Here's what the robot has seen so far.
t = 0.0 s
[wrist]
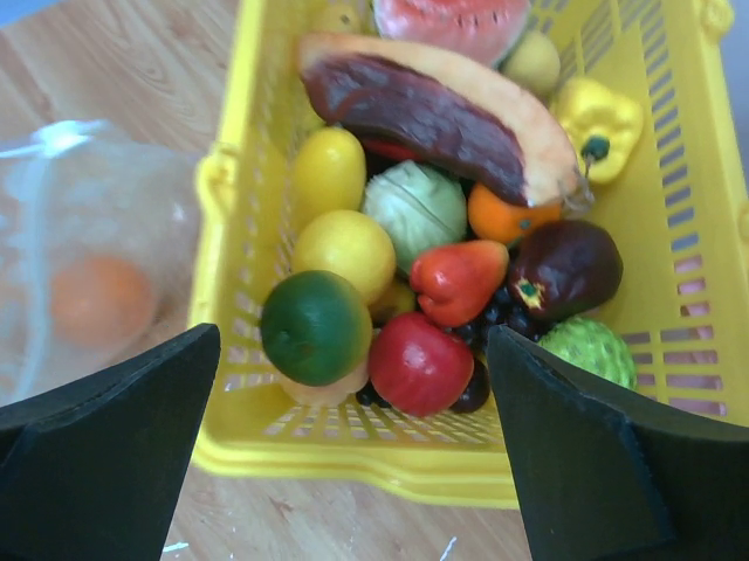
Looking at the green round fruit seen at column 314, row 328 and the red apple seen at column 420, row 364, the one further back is the red apple.
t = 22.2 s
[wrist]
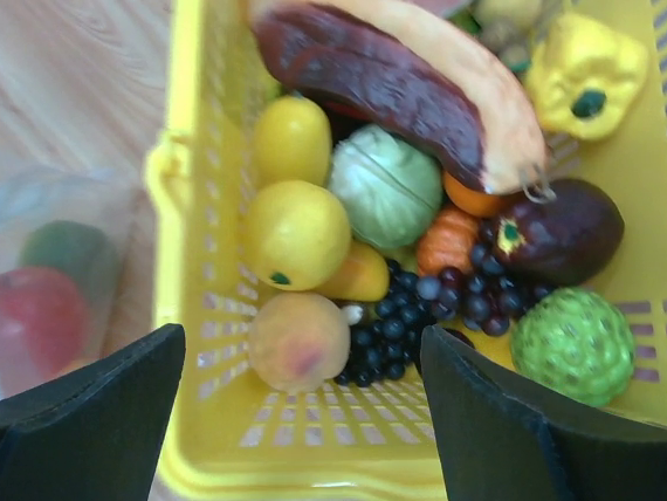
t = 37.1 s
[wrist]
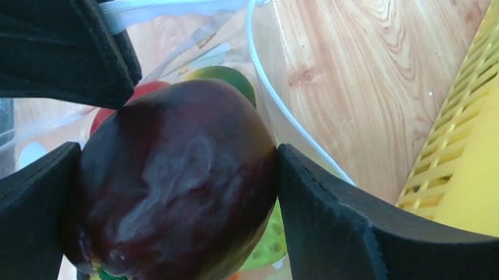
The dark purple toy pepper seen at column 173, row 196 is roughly 7.8 cm across.
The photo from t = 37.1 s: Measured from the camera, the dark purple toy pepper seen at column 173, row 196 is 11.2 cm away.
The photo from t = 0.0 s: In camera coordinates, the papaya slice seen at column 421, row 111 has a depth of 35.9 cm.
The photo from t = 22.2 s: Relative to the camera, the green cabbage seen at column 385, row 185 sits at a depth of 33.9 cm.
